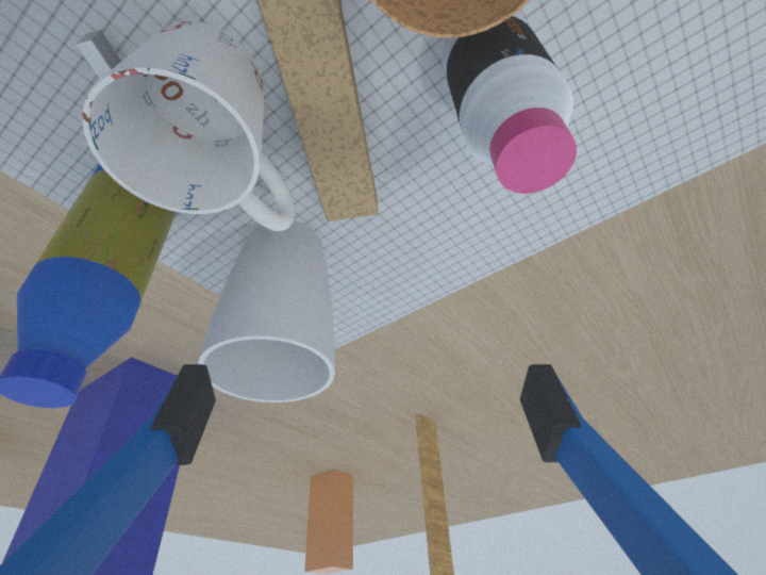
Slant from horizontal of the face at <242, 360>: 87°
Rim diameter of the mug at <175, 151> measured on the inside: 6.8 cm
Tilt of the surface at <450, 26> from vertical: 6°
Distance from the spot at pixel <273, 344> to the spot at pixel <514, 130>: 22.2 cm
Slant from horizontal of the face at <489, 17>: 84°
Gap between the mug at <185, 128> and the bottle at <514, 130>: 9.0 cm
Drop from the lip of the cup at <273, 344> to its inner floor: 10.4 cm
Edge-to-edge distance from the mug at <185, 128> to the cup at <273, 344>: 2.4 cm
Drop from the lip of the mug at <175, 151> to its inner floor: 5.5 cm
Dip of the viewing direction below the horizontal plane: 40°
